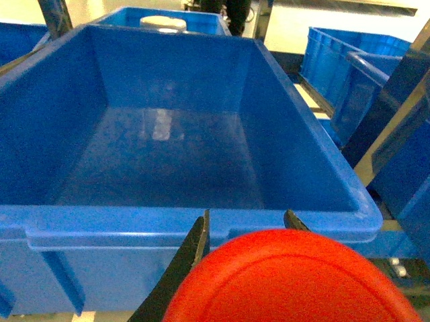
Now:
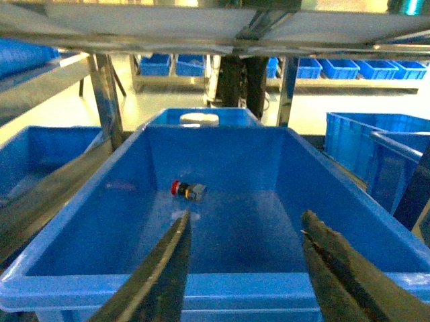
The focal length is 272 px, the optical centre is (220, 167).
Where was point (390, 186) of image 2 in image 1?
[355, 115]
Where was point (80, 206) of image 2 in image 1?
out of view
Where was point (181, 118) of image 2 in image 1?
[142, 21]
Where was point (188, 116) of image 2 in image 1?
[150, 19]
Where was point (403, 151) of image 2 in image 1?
[374, 76]
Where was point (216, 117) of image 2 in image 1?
[183, 22]
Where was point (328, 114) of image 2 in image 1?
[310, 29]
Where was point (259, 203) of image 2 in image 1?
[219, 125]
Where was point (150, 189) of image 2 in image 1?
[97, 103]
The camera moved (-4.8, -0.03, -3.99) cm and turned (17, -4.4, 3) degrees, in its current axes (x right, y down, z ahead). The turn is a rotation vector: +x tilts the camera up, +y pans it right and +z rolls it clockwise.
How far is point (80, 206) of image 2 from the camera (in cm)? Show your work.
Same point in image 1: out of view, so can't triangulate
Depth by eye ~ 28.9 cm
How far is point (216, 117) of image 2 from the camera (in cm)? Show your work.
Same point in image 1: (183, 22)
Lens distortion: small
Corrected for the turn = (183, 22) rotated by (-17, 4.4, -3) degrees = (202, 116)
Parallax in x = 202 - 216 = -14 px
Pixels from centre = 202 - 220 = -18 px
Depth = (focal length * move right - pixels from centre * move ahead) / parallax = (272 * (-4.8) - (-18) * (-3.99)) / (-14) = (-1305.6 - 71.82) / (-14) = -1377.42 / (-14) = 98.4 cm
